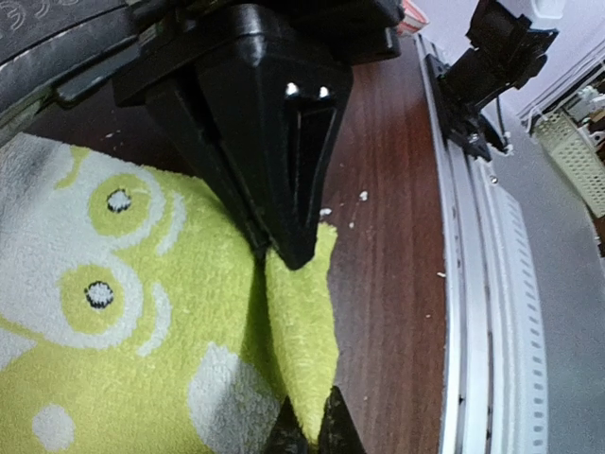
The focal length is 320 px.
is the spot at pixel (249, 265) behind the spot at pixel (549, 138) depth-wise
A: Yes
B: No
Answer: B
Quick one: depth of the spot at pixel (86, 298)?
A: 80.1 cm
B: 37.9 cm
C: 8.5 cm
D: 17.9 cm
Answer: C
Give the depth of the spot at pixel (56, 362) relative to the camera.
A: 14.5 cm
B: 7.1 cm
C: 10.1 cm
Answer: B
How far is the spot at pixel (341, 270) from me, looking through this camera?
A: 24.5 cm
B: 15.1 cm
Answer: B
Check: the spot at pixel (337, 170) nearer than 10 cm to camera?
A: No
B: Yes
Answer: A
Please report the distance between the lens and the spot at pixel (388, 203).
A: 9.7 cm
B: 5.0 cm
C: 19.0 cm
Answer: C
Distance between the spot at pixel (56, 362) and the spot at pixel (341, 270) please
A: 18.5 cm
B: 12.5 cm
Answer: B
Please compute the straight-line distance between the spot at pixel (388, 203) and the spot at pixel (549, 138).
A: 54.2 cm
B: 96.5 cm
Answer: A
